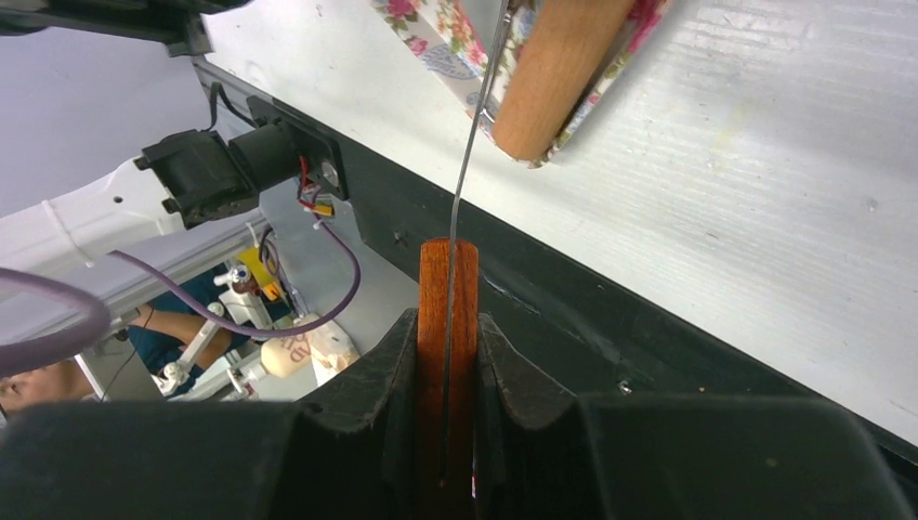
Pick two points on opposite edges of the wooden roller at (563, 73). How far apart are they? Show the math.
Real size: about 3.0 cm
Edge pixels: (523, 51), (586, 86)
Size in pixels = sqrt((586 - 523)^2 + (86 - 51)^2) = 72 px
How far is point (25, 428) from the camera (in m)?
0.032
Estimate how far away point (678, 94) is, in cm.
19.0
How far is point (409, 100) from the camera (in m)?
0.334
